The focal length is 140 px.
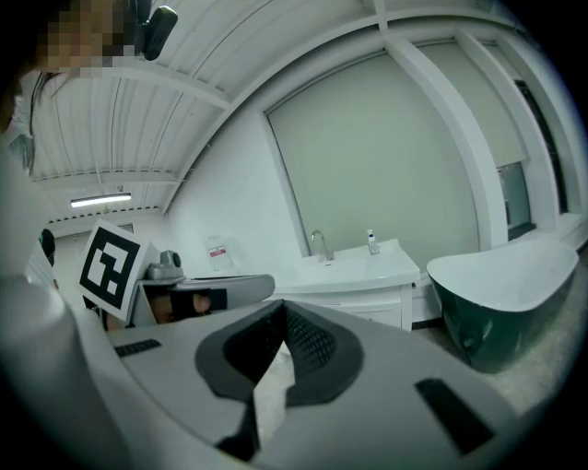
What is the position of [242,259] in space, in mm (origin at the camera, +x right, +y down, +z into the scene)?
(-619, 297, 1610)

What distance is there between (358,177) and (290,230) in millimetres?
729

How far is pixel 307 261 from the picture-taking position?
3.904 feet

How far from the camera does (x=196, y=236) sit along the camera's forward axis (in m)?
2.146

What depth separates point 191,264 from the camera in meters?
2.539

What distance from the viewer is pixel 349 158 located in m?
1.018

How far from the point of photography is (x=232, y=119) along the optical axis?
4.321 ft

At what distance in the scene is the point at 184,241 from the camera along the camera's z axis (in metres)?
2.516

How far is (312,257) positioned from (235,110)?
193.3 cm

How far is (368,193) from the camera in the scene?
3.299ft

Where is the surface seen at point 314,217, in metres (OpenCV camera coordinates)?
(0.189, -0.156, 1.255)

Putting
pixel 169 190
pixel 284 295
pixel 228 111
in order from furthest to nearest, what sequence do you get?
pixel 169 190 > pixel 228 111 > pixel 284 295

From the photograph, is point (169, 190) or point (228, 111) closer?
point (228, 111)

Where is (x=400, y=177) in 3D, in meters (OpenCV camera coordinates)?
(0.809, -0.434, 0.863)

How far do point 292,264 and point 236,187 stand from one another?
3.458ft

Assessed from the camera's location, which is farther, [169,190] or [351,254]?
[169,190]

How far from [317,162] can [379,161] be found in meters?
0.520

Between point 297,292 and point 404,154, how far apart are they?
4.054 feet

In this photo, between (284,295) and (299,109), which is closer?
(284,295)

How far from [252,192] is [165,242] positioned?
3.419 meters

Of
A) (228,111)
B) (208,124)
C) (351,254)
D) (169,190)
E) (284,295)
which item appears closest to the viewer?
(284,295)

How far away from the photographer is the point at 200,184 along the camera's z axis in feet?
6.049

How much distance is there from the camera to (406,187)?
33.64 inches
